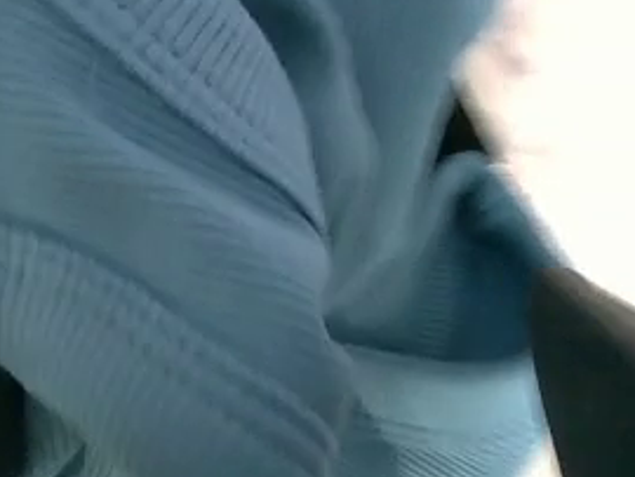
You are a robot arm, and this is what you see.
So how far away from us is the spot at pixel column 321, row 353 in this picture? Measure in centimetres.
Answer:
11.6 centimetres
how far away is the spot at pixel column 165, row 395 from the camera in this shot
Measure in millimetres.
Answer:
109 millimetres
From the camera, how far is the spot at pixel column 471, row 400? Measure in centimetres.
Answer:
16.5 centimetres
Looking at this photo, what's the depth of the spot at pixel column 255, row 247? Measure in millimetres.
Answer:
111 millimetres
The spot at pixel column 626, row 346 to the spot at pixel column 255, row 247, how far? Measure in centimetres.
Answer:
4.5 centimetres
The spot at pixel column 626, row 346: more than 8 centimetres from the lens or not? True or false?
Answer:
True
